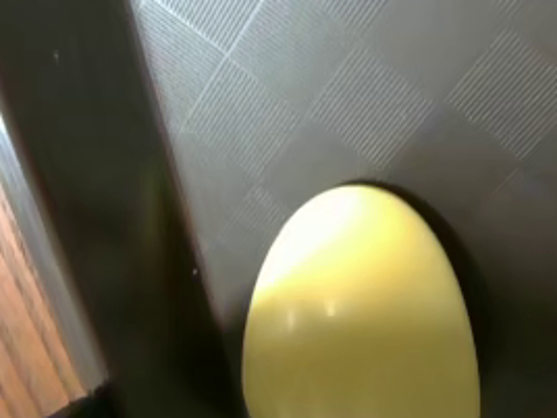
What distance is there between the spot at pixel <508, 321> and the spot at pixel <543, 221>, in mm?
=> About 16 mm
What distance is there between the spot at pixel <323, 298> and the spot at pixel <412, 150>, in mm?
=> About 22 mm
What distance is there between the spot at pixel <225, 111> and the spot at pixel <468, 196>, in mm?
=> About 34 mm
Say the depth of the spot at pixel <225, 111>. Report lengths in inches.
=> About 3.6 in
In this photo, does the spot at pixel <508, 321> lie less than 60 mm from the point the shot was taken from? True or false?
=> False
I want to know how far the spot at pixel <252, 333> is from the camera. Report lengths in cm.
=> About 9.4 cm
